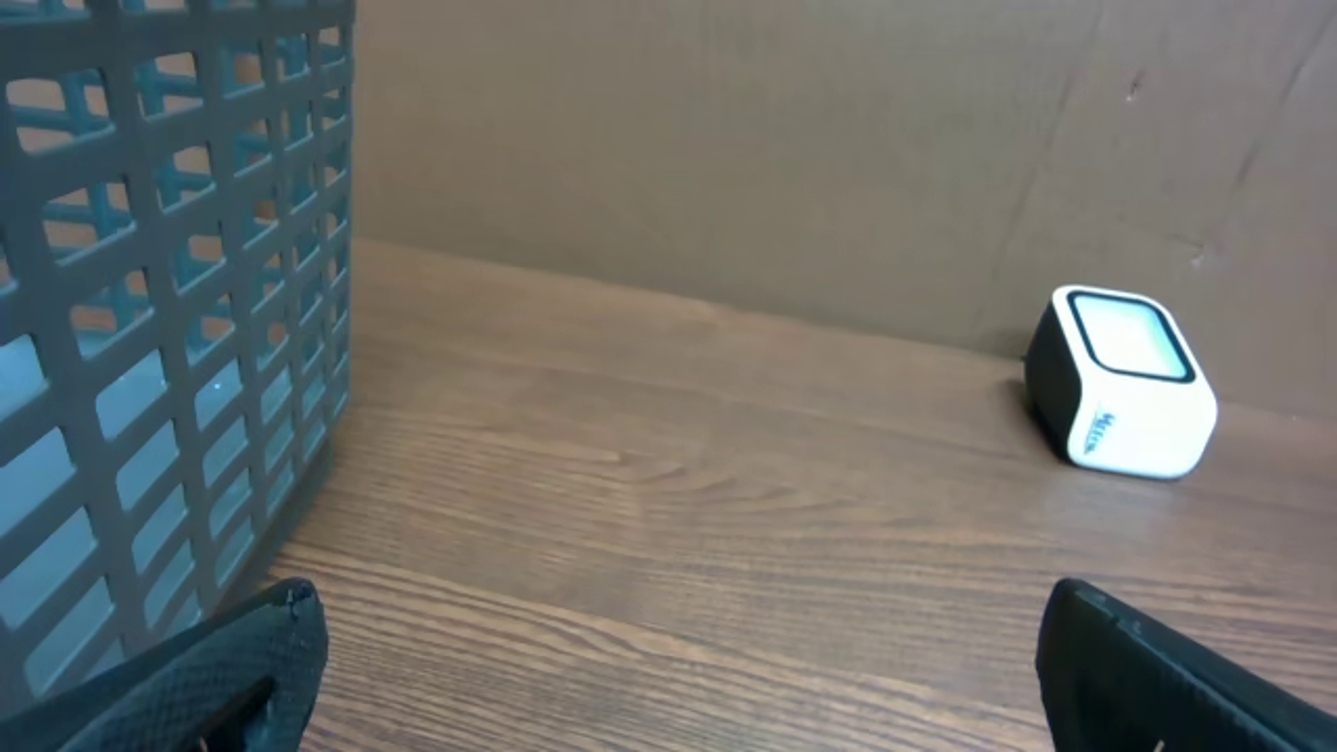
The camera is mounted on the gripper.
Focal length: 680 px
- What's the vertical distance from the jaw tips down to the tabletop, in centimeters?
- The tips are 17.2 cm up.
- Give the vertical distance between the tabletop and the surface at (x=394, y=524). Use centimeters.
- Its height is 0.0 cm.
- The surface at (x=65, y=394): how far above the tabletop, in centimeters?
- It's 15.2 cm up.
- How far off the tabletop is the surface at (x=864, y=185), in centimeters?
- It's 12.5 cm up.
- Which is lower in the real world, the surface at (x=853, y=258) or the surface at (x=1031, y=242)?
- The surface at (x=853, y=258) is lower.
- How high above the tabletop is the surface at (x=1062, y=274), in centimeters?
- Its height is 8.2 cm.
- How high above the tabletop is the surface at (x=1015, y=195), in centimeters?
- It's 13.8 cm up.
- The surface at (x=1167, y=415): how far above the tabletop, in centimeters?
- It's 5.0 cm up.
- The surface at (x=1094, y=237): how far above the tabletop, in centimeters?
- Its height is 11.7 cm.
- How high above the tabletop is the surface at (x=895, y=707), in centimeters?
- It's 0.0 cm up.
